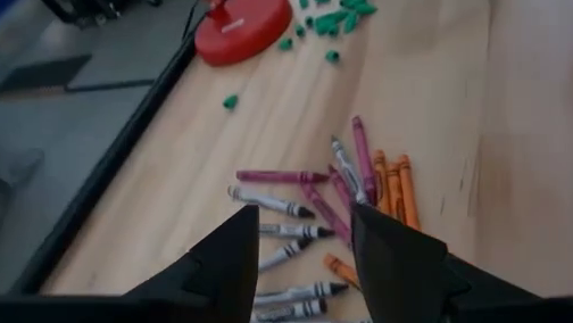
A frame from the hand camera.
Measured in 3D, the distance from the spot at pixel (174, 32) to the spot at pixel (499, 204) is 291.2 cm.
The camera sees the spot at pixel (309, 64) at a depth of 42.6 cm.
In camera coordinates, the spot at pixel (445, 258) has a depth of 7.3 cm.
The camera sees the spot at pixel (571, 249) at a depth of 21.8 cm.
